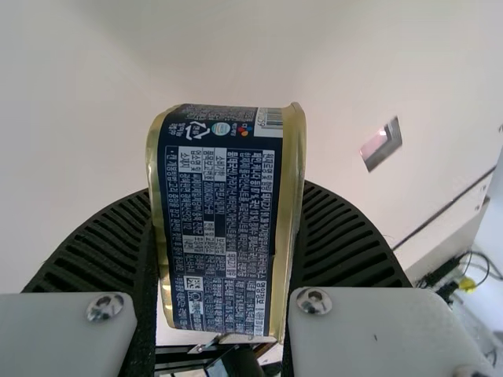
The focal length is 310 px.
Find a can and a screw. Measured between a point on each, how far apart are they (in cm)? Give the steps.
Can: at (225, 165), depth ≈ 9.3 cm
Screw: at (105, 306), depth ≈ 6.6 cm
Gap across the image ≈ 4.0 cm
Depth gap = 9.3 - 6.6 = 2.7 cm
Total distance = sqrt(gap across the image^2 + depth gap^2) = sqrt(4.0^2 + 2.7^2) = 4.8 cm
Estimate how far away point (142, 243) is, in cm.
9.5
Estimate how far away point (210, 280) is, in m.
0.108
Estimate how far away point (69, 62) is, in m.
0.145
